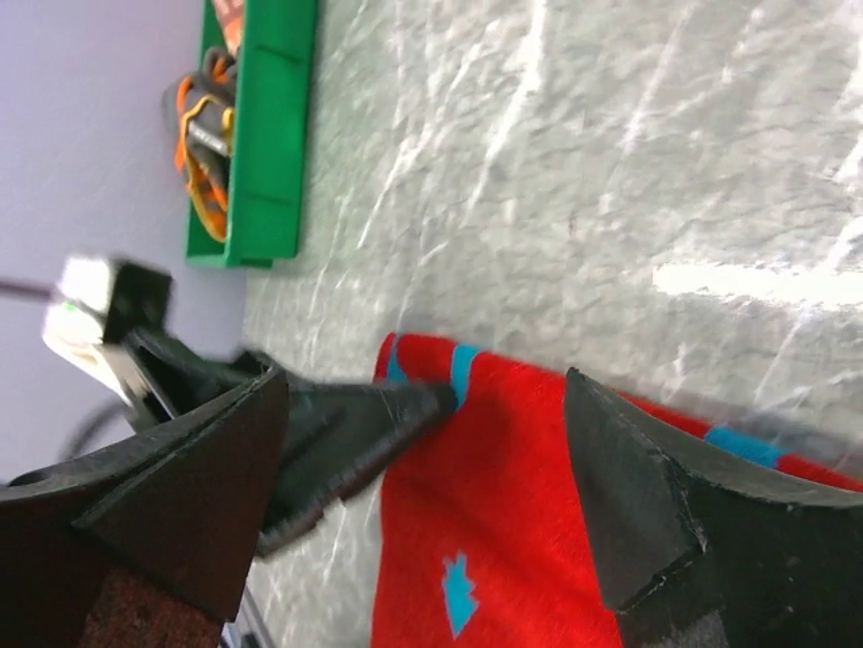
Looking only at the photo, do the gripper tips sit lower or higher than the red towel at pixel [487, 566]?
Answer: higher
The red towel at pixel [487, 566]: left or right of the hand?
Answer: right
